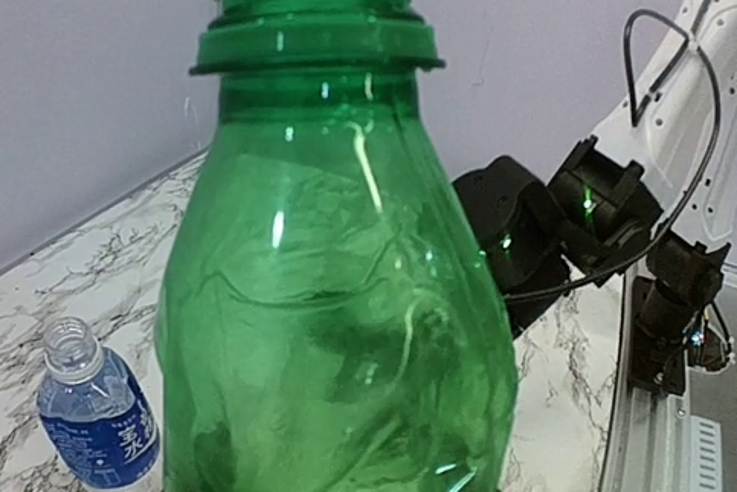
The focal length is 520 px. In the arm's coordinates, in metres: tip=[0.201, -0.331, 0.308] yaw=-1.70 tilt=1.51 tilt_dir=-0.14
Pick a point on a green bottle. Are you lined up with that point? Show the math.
Green bottle: pixel (334, 344)
Going straight down, the gripper lands at: (330, 454)
Offset right in the image ≈ -0.002 m
Offset up in the image ≈ -0.019 m (measured in the arm's xy plane; from this camera angle, the point appears above the landing spot)
Image right, in the arm's axes = (cos(yaw), sin(yaw)) = (cos(-1.70), sin(-1.70)) = (-0.129, -0.992)
Image up, in the arm's axes = (-sin(yaw), cos(yaw)) = (0.992, -0.129)
Move = offset right × image right + offset up × image up = -0.002 × (-0.129, -0.992) + (-0.019) × (0.992, -0.129) = (-0.019, 0.004) m
New position = tip + move = (0.201, -0.331) + (-0.019, 0.004) = (0.182, -0.327) m
Length of the move = √((-0.019)² + 0.004²) = 0.019 m
Lined up (within 0.02 m)? 0.019 < 0.02, so yes
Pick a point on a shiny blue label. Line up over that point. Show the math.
Shiny blue label: pixel (110, 451)
Going straight down, the gripper lands at: (330, 454)
Offset right in the image ≈ -0.114 m
Offset up in the image ≈ 0.089 m
Image right, in the arm's axes = (cos(yaw), sin(yaw)) = (cos(-1.70), sin(-1.70)) = (-0.129, -0.992)
Image up, in the arm's axes = (-sin(yaw), cos(yaw)) = (0.992, -0.129)
Move = offset right × image right + offset up × image up = -0.114 × (-0.129, -0.992) + 0.089 × (0.992, -0.129) = (0.103, 0.102) m
New position = tip + move = (0.201, -0.331) + (0.103, 0.102) = (0.304, -0.229) m
Length of the move = √(0.103² + 0.102²) = 0.145 m
Already lined up (within 0.02 m)? 0.145 ≥ 0.02, so no
